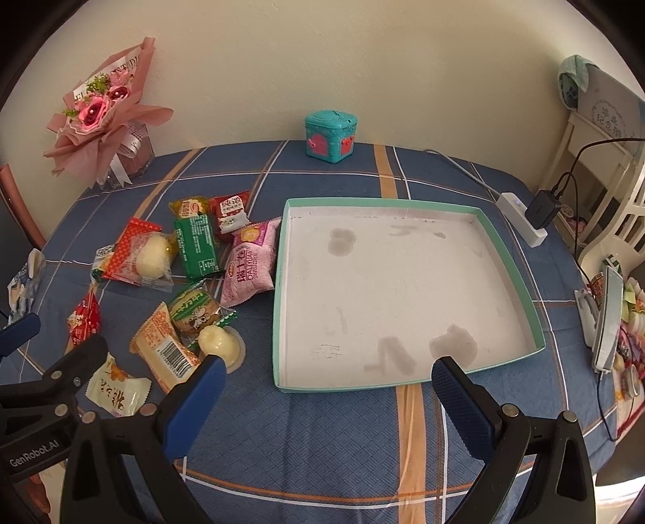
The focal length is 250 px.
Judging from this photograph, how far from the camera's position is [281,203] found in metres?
0.349

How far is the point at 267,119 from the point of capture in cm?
45.3

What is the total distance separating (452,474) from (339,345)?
17.4 centimetres

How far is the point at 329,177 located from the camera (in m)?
0.390

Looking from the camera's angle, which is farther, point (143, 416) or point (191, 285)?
point (191, 285)

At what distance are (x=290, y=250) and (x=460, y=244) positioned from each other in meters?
0.238

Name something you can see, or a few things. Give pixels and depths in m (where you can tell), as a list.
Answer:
- teal toy box (331,136): 0.381 m
- cable (479,181)
- teal-rimmed white tray (278,306): 0.225 m

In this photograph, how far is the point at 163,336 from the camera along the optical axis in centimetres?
19.1

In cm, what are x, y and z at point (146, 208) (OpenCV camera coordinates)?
(-33.4, -14.1, 35.7)

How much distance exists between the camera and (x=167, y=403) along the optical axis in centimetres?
6.4

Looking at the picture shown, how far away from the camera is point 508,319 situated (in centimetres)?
24.7

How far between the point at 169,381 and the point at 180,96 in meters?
0.600

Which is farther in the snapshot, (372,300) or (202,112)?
(202,112)

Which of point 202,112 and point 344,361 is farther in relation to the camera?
point 202,112

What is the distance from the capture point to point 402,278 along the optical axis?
0.912 ft

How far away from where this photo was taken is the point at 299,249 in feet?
0.977

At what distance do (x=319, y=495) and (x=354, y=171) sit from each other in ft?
1.502

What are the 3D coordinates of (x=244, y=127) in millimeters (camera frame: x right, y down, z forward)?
(-188, -359, 467)
